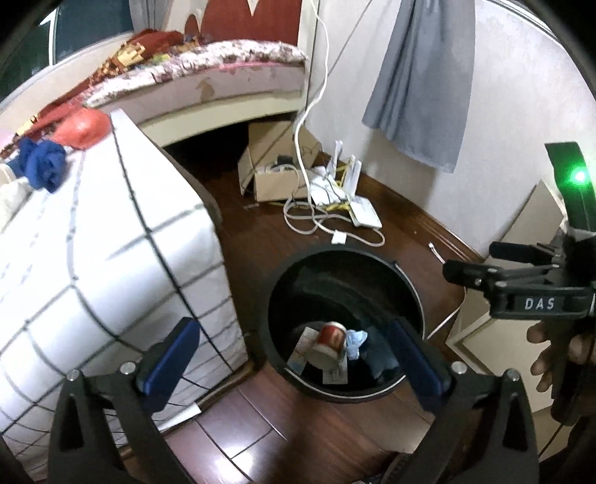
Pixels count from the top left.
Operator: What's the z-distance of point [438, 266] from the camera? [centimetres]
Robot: Close to 67.2 cm.
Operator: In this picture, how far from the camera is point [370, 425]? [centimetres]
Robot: Depth: 36.6 cm.
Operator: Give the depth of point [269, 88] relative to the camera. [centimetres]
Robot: Its depth is about 66.4 cm.
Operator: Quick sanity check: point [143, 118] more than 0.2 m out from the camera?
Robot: yes
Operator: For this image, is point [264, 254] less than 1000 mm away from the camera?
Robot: yes
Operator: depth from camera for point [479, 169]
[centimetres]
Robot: I'd say 49.1 cm.
